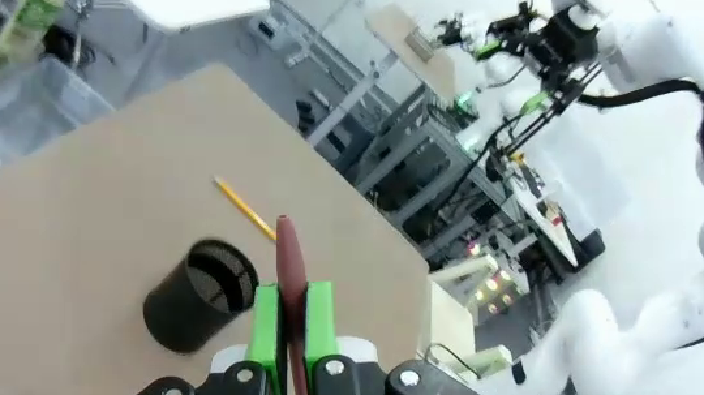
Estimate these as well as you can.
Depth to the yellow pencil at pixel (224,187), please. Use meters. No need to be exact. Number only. 0.68
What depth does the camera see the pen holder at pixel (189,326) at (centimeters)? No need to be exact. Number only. 44
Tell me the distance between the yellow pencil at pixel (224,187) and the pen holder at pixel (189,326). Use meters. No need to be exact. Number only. 0.28
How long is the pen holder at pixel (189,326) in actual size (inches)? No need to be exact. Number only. 5
